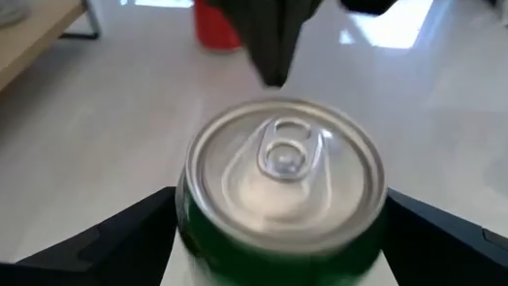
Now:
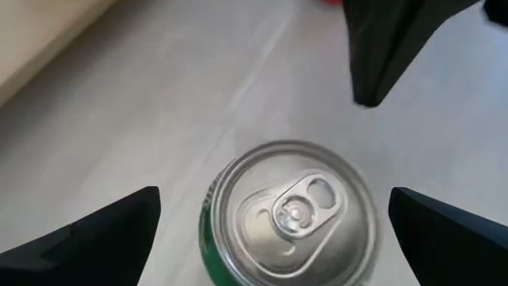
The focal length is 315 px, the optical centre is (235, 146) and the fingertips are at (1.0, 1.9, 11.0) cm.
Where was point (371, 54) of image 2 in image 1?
[263, 33]
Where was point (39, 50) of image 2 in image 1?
out of view
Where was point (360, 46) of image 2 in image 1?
[251, 35]
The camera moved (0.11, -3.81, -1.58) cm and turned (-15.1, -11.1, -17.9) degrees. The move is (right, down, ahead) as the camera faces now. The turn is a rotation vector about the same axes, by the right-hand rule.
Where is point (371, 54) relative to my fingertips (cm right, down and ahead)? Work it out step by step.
In image 1: (263, 33)
Lens distortion: small
Corrected for the turn = (263, 33) rotated by (15.1, 11.1, 17.9) degrees = (390, -53)
Parallax in y = -53 - 54 = -107 px
Pixels from centre = -53 - 146 = -199 px
Depth = (focal length * move down - pixels from centre * move ahead) / parallax = (315 * (-3.81) - (-199) * (-1.58)) / (-107) = (-1200.15 - 314.42) / (-107) = -1514.57 / (-107) = 14.2 cm
Right of the camera = (x - centre x) * depth / focal length = (371 - 235) * 14.2 / 315 = 6.1 cm
Down from the camera = (y - centre y) * depth / focal length = (54 - 146) * 14.2 / 315 = -4.1 cm
From the fingertips = (right, down, depth) - fingertips = (6.1, -4.1, 14.2) - (1.0, 1.9, 11.0) = (5.1, -6.0, 3.2) cm
If I closed now, would that point be between the fingertips? no
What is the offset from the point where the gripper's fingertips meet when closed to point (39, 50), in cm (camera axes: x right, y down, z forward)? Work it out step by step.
In image 1: out of view, so can't triangulate
Depth: about 23.0 cm
Right of the camera: about -14.5 cm
Down from the camera: about -7.1 cm
From the fingertips = (right, down, depth) - fingertips = (-14.5, -7.1, 23.0) - (1.0, 1.9, 11.0) = (-15.5, -9.0, 12.0) cm
If I closed now, would that point be between the fingertips? no
